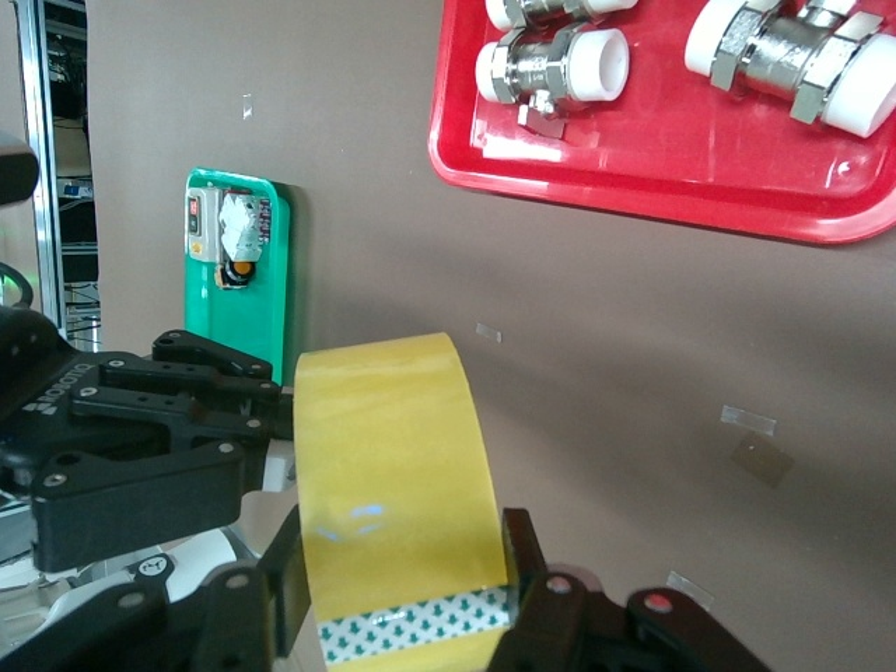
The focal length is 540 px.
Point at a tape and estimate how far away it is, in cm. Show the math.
Pixel: (396, 496)
Edge pixels: (303, 524), (493, 497)
Span in the image = √((493 − 303)² + (524 − 497)²) = 192 px
True span ≈ 4.8 cm
Depth = focal length × true span / span in the image = 540 × 4.8 / 192 = 13.5 cm
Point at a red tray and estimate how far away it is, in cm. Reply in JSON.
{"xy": [689, 153], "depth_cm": 33.8}
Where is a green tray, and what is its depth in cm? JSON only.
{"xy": [241, 318], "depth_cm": 77.3}
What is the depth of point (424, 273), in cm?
51.7
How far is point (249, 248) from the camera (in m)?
0.69
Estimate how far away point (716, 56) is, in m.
0.28
